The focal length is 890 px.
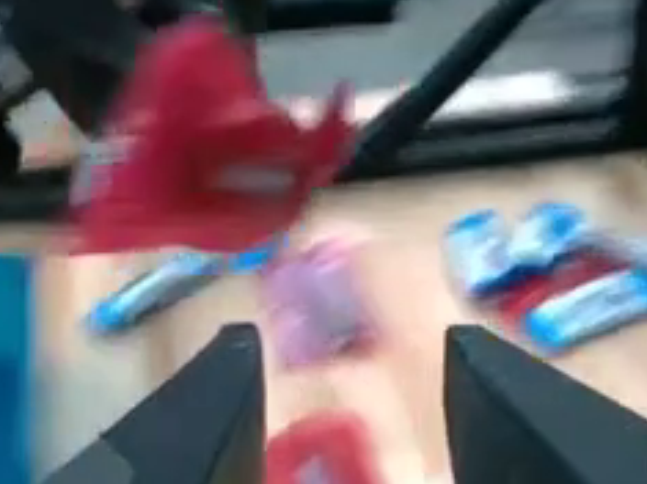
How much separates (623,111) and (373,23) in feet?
1.191

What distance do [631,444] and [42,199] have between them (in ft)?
2.036

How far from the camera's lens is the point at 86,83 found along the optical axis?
0.821 feet

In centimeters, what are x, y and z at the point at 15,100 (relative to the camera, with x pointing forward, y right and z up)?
(26.3, -9.3, 4.3)

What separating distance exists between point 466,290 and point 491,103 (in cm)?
27.9

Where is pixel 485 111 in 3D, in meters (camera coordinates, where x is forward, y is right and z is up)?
(0.756, 0.135, 0.111)

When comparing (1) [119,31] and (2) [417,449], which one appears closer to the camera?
(1) [119,31]

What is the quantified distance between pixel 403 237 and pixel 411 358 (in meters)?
0.131

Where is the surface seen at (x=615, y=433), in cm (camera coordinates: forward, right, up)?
(7.8, 2.5, -1.6)

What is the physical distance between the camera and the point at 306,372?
50.0cm

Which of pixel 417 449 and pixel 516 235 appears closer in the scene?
pixel 417 449

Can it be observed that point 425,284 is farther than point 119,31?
Yes

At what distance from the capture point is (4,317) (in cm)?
50.3

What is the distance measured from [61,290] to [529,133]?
0.383m

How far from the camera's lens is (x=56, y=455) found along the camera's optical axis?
17.69 inches

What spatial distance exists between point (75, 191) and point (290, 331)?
22.7 cm

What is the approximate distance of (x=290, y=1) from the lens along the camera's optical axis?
951 millimetres

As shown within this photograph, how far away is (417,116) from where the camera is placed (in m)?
0.671

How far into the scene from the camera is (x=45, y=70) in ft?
0.807

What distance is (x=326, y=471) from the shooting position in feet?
1.395

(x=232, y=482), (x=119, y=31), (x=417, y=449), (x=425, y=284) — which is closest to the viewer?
(x=232, y=482)

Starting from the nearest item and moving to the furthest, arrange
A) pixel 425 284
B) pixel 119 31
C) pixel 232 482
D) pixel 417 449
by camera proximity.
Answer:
pixel 232 482 < pixel 119 31 < pixel 417 449 < pixel 425 284

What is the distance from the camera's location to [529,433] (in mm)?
80
